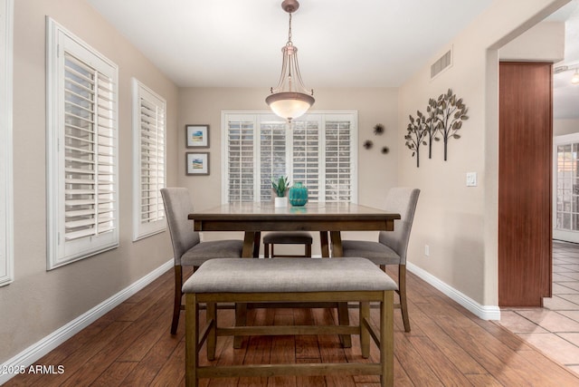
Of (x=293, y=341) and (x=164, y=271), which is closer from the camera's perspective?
(x=293, y=341)

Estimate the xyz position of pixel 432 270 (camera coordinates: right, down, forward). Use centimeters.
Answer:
(154, 82, 322)

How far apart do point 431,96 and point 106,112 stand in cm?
316

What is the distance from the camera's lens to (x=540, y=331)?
214 centimetres

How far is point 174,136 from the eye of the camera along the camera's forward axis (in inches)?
159

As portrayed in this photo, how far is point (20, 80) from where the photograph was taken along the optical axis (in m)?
1.66

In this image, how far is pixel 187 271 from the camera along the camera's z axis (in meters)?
3.73

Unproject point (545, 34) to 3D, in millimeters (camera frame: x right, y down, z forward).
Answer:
(2102, -1298, 2463)

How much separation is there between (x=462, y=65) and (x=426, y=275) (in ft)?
7.05

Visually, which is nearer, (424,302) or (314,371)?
(314,371)

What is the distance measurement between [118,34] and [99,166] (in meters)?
1.23

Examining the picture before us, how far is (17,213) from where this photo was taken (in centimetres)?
164

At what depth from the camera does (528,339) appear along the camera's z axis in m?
2.02

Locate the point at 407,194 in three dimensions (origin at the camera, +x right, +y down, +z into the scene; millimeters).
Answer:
(848, 6, 2158)

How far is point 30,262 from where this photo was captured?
5.66 feet

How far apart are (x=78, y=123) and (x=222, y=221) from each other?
4.75 ft

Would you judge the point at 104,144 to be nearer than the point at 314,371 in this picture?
No

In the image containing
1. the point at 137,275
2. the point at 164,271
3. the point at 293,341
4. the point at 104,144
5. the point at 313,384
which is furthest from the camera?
the point at 164,271

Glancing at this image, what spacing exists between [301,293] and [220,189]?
3092mm

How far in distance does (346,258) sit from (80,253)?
6.05 ft

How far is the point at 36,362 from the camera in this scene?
5.70ft

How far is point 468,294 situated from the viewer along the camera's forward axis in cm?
257

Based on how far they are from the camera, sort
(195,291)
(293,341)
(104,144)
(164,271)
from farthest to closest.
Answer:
(164,271) > (104,144) > (293,341) > (195,291)
